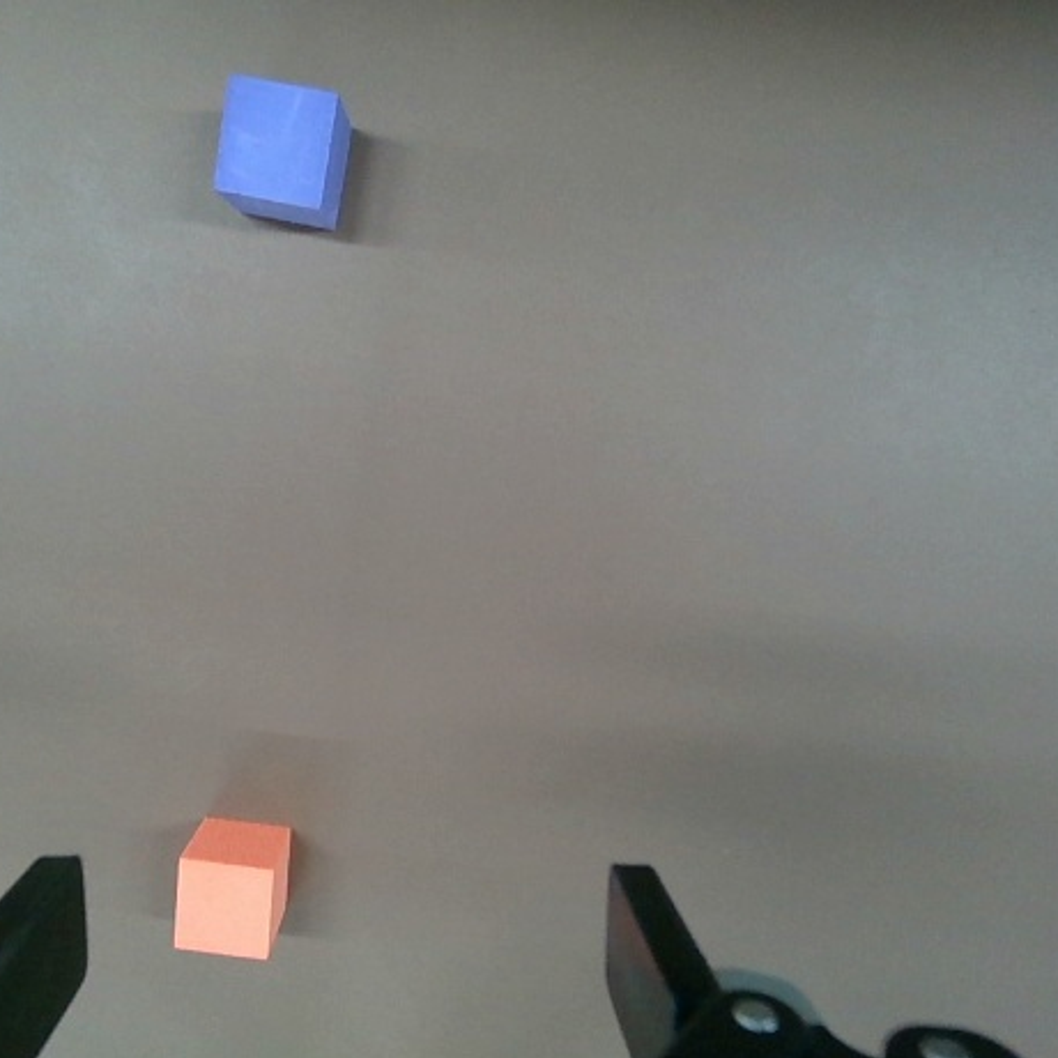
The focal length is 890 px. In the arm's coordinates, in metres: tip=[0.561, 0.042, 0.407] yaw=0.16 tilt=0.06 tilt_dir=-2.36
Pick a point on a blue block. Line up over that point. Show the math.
Blue block: at (286, 132)
Going straight down, the gripper lands at: (423, 550)
Error right in the picture ≈ -0.068 m
Error up in the picture ≈ 0.236 m
Picture right, in the arm's axes = (cos(yaw), sin(yaw)) = (cos(0.16), sin(0.16)) = (0.987, 0.159)
Picture up, in the arm's axes = (-sin(yaw), cos(yaw)) = (-0.159, 0.987)
Move = error right × picture right + error up × picture up = -0.068 × (0.987, 0.159) + 0.236 × (-0.159, 0.987) = (-0.105, 0.222) m
New position = tip + move = (0.561, 0.042) + (-0.105, 0.222) = (0.456, 0.264) m
Length of the move = √((-0.105)² + 0.222²) = 0.246 m
Already lined up (within 0.02 m)? 0.246 ≥ 0.02, so no
